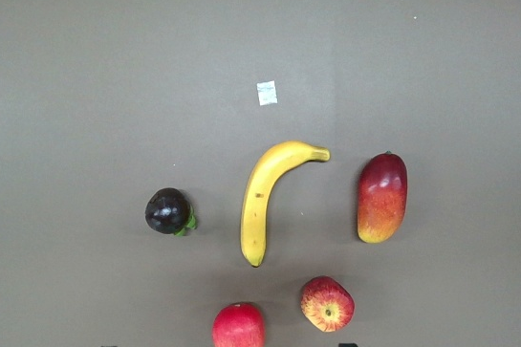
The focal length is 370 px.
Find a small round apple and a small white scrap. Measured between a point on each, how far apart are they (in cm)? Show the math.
Small round apple: pixel (326, 304), depth ≈ 48.8 cm
Small white scrap: pixel (267, 94), depth ≈ 50.3 cm
Gap in the image plane ≈ 29.3 cm
Depth gap = 50.3 − 48.8 = 1.5 cm
Total distance = √(gap in the image plane² + depth gap²) = √(29.3² + 1.5²) = 29.3 cm
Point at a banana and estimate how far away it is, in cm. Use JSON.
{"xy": [286, 156], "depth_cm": 48.9}
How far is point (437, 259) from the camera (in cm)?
53.5
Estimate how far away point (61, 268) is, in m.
0.560
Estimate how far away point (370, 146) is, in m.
0.511
